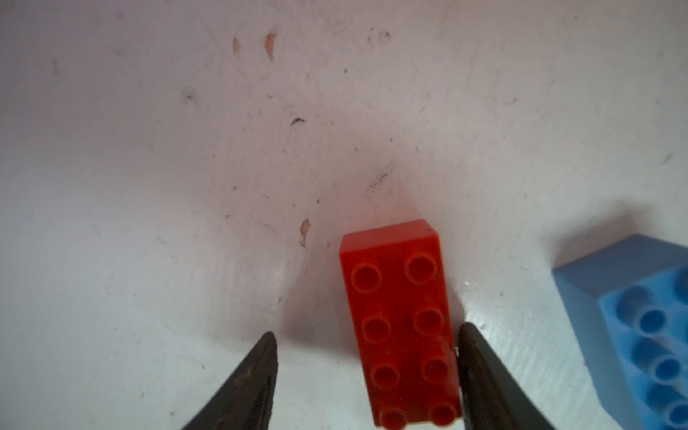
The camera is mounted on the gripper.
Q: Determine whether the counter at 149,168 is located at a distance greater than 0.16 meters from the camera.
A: no
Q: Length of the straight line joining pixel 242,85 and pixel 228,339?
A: 0.099 meters
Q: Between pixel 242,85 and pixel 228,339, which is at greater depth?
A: pixel 228,339
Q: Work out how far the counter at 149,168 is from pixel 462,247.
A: 0.126 meters
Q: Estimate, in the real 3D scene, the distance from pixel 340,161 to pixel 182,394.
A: 0.127 meters
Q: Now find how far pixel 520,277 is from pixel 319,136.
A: 0.090 meters
